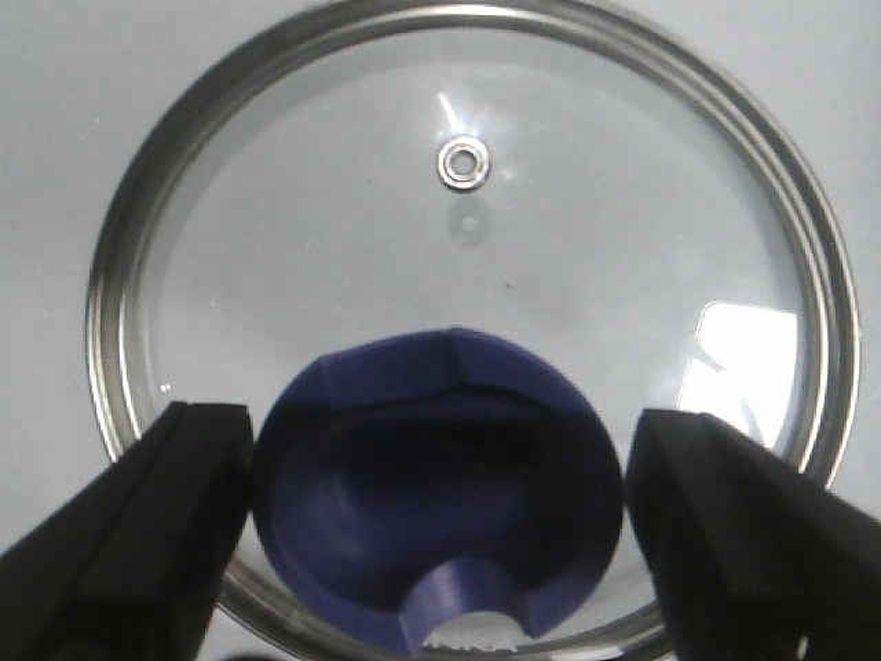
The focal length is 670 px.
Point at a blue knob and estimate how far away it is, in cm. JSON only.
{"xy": [441, 482], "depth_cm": 11.5}
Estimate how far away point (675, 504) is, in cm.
9.0
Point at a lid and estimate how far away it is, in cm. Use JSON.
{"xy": [468, 263], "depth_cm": 15.9}
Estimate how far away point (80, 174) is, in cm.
16.3
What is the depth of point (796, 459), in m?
0.161
